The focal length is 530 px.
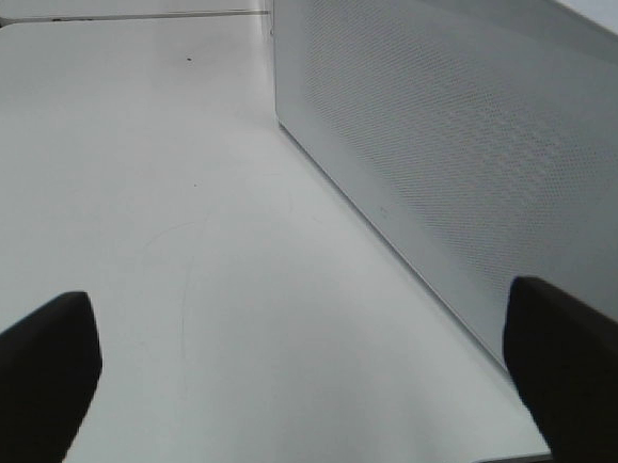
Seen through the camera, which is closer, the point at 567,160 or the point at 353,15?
the point at 567,160

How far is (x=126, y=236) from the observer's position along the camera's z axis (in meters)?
0.45

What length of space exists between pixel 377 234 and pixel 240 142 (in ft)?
0.56

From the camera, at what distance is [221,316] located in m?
0.40

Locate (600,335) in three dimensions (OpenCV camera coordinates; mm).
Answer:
(50, 18, 93)

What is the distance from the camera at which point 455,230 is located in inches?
13.85

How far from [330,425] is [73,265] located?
0.781 ft

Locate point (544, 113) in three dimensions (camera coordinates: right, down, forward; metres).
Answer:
(0.113, -0.056, 0.252)

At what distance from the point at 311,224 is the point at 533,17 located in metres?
0.26

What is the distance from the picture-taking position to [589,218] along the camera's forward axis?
0.26 m

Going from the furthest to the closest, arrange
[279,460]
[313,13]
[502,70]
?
1. [313,13]
2. [279,460]
3. [502,70]

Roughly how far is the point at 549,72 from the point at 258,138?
1.070 feet

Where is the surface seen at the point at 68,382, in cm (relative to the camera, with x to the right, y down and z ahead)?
(-4.9, 3.0, 10.9)

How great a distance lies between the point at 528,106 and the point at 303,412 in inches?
9.22

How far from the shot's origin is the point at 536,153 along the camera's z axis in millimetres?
267

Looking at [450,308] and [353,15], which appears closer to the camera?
[353,15]

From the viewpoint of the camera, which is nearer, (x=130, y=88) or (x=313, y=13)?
(x=313, y=13)

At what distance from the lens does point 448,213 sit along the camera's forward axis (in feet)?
1.15

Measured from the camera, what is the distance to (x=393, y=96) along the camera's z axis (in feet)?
1.14

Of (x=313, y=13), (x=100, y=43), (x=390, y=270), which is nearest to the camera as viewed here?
(x=313, y=13)

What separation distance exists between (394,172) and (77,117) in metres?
0.35

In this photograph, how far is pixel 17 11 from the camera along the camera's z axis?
0.67 meters

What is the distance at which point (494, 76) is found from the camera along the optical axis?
0.27 meters
